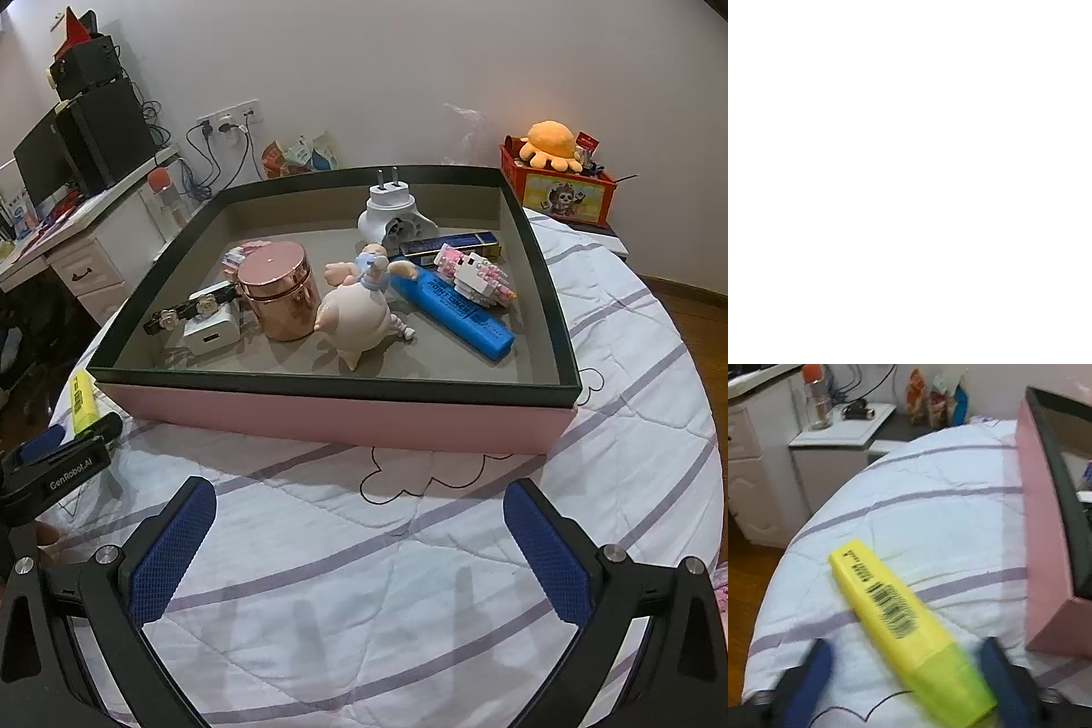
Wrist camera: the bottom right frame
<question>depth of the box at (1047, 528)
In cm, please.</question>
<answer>11.7cm.</answer>
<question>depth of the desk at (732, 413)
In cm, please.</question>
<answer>59.7cm.</answer>
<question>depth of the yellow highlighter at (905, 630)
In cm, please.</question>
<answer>10.7cm.</answer>
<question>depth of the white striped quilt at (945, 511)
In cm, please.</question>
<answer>16.7cm.</answer>
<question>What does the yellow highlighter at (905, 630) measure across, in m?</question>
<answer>0.027m.</answer>
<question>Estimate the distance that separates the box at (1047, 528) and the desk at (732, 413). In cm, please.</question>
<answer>88.1cm.</answer>
